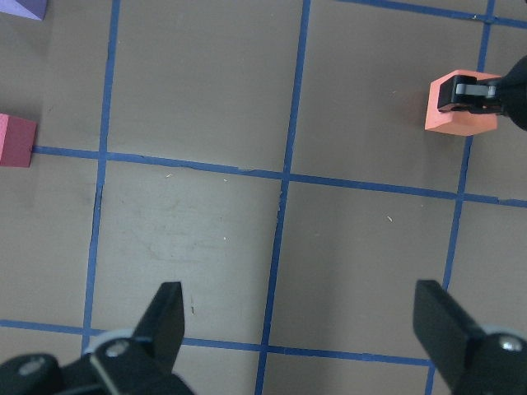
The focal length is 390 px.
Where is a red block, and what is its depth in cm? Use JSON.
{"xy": [17, 132], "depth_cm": 46.1}
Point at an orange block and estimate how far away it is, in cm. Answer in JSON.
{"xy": [453, 123], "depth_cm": 45.0}
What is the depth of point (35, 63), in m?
0.486
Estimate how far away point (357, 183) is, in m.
0.516
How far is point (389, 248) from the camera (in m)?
0.525
